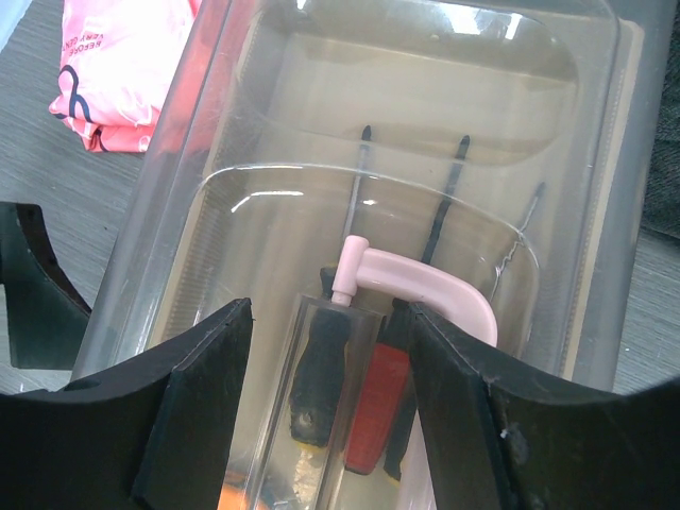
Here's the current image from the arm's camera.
- Which object, pixel (232, 325) or pixel (235, 200), has more distance to the camera? Format: JSON
- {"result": "pixel (235, 200)"}
- Tell me the distance from the camera to pixel (81, 277). In centimetres, please. Format: JSON
- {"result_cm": 39.0}
- depth of pixel (417, 295)
In centimetres, please. Format: JSON
- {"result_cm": 15.1}
- Compute the depth of pixel (397, 225) in camera coordinates. In centimetres, please. Format: JSON
- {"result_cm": 20.8}
- Camera distance of pixel (401, 419) (centimetres)? Format: JSON
- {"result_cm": 14.9}
